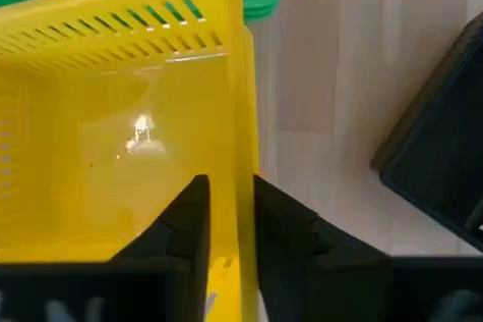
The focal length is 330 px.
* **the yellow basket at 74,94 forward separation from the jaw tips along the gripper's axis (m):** 0.104
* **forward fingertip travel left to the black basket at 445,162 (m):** 0.127
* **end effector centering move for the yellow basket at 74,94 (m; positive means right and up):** -0.087, 0.009
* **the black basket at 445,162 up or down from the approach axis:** down
